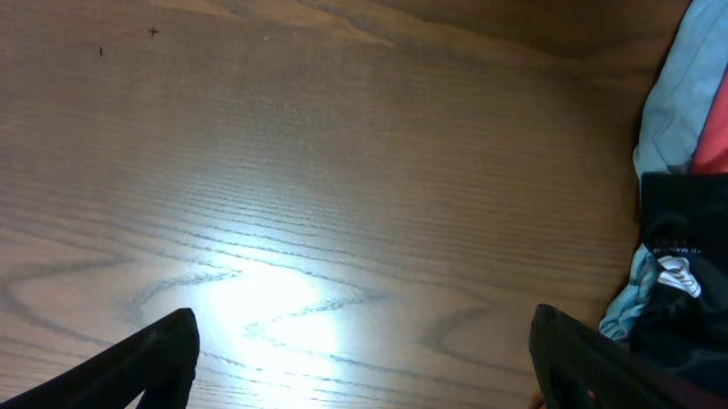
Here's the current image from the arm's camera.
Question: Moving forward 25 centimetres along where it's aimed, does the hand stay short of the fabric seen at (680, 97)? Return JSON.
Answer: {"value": false}

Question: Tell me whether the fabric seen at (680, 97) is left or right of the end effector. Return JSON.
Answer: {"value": "right"}

